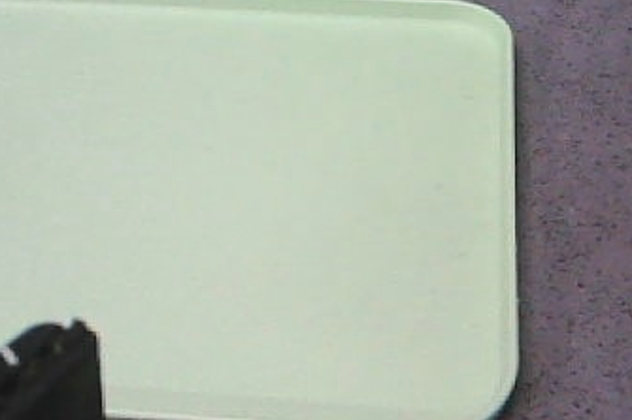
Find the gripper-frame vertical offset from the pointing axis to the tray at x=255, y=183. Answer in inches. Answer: Down by 3.6 inches.
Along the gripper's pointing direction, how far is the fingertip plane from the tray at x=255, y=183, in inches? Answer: 10.5 inches.
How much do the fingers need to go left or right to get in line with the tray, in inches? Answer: Left by 2.3 inches.
